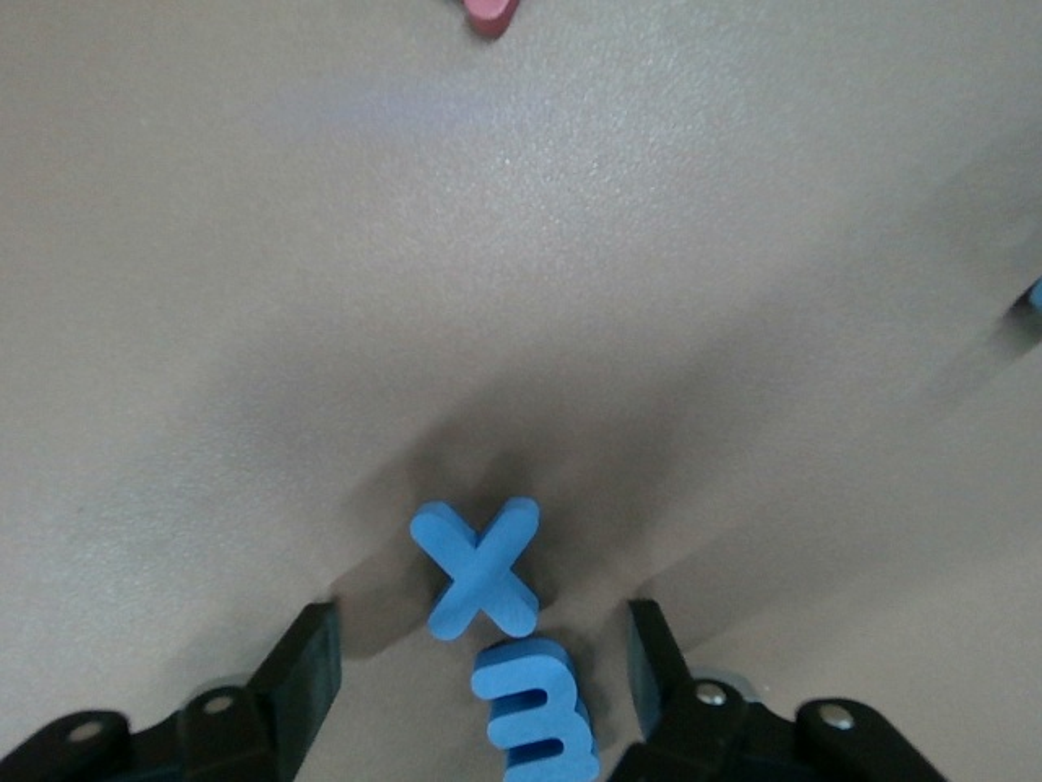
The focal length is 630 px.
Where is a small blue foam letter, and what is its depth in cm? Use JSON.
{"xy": [541, 717], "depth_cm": 14.7}
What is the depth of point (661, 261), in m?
0.137
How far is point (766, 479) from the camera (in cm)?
14.5
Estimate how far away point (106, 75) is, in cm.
13.3
